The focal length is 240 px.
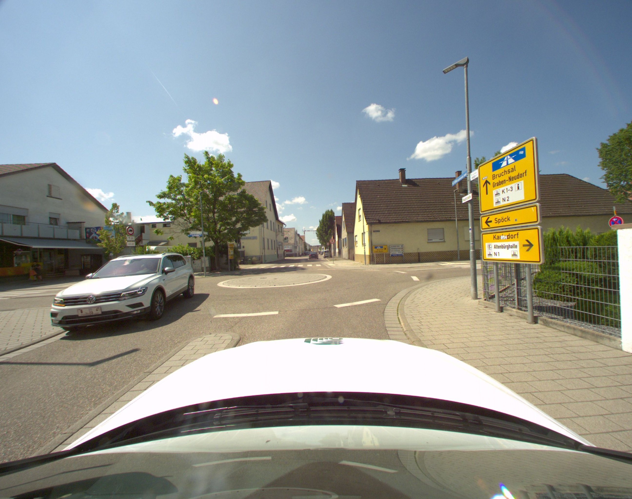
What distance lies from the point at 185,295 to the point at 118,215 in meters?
13.5

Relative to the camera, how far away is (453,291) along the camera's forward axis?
742cm

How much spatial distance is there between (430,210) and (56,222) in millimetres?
35715

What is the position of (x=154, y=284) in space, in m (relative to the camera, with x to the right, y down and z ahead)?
(-4.10, 0.88, 5.84)

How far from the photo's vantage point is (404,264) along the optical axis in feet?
68.3

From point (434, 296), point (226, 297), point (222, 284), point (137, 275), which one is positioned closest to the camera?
point (137, 275)

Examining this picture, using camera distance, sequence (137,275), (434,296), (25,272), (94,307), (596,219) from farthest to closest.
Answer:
1. (596,219)
2. (25,272)
3. (434,296)
4. (137,275)
5. (94,307)

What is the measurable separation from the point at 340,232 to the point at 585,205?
34.3 m

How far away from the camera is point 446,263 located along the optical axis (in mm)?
19746

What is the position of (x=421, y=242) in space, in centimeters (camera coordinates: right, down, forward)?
(950, -57, 2222)

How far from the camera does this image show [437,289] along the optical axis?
7938 mm

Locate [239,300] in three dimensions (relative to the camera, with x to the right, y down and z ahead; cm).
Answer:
(-262, 167, 764)

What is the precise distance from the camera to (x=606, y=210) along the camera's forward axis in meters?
22.8

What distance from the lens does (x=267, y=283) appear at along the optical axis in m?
10.9

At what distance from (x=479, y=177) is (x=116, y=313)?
8.69 m

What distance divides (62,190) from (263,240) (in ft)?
69.8

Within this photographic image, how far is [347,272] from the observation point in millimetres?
15413

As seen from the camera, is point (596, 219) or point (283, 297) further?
point (596, 219)

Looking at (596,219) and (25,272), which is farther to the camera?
(596,219)

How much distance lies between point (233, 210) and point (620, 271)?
73.2 ft

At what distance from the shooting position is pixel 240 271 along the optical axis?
20.8m

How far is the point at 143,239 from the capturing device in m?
34.5

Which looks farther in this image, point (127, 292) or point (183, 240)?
point (183, 240)
